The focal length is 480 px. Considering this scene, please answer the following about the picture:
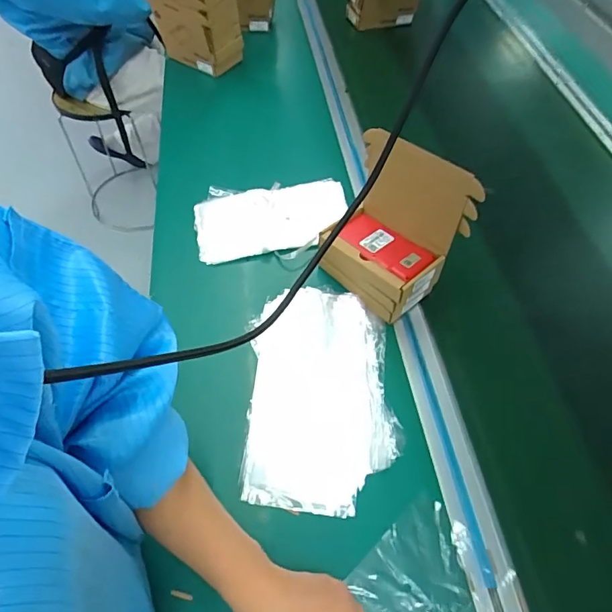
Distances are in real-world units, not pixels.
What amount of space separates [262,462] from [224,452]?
4.2 cm

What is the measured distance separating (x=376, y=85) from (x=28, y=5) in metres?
0.850

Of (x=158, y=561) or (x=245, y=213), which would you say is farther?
(x=245, y=213)

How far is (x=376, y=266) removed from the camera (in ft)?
1.784

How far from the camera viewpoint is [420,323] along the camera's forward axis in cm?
60.9

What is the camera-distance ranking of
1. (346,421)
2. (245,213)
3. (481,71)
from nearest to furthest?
(346,421) → (245,213) → (481,71)

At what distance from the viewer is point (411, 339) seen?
1.925 feet

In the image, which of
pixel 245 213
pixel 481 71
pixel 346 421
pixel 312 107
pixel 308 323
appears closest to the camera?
pixel 346 421

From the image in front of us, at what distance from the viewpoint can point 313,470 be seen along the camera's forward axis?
480mm

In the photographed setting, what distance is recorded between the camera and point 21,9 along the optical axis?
1121 millimetres

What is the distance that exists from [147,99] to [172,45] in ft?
1.600

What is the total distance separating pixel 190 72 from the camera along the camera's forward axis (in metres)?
0.936

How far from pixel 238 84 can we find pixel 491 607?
94.0 centimetres

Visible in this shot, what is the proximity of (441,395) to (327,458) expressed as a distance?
159mm

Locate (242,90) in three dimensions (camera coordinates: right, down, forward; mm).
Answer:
(-127, -433, 955)

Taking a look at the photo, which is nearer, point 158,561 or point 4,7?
point 158,561

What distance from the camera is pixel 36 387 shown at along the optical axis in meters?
0.136

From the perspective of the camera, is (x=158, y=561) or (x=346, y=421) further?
(x=346, y=421)

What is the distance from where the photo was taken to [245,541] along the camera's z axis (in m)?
0.351

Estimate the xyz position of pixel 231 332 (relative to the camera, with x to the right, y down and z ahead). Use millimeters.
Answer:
(-92, 33, 587)

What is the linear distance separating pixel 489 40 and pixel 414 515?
1174 mm

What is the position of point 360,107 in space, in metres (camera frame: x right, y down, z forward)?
(0.149, -0.549, 1.313)

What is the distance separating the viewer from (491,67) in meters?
1.189
